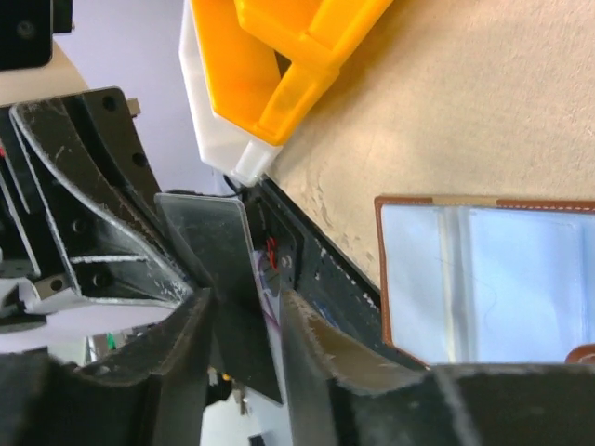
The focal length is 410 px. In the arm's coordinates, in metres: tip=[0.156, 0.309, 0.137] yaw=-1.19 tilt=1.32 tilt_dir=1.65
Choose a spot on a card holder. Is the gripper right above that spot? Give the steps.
Card holder: pixel (499, 278)
Spot straight below the gripper: (251, 299)
Error right in the picture ≈ 0.003 m
Error up in the picture ≈ -0.011 m (measured in the arm's xy plane; from this camera angle, the point appears above the landing spot)
Picture right, in the arm's axes = (cos(yaw), sin(yaw)) = (cos(-1.19), sin(-1.19)) = (0.372, -0.928)
Picture up, in the arm's axes = (-sin(yaw), cos(yaw)) = (0.928, 0.372)
Move = error right * picture right + error up * picture up = 0.003 * (0.372, -0.928) + (-0.011) * (0.928, 0.372) = (-0.009, -0.007) m
Target = tip + move = (0.156, 0.309) + (-0.009, -0.007) = (0.147, 0.302) m
Distance to move = sqrt((-0.009)^2 + (-0.007)^2) = 0.011 m
Lined up (within 0.02 m)? 0.011 < 0.02, so yes
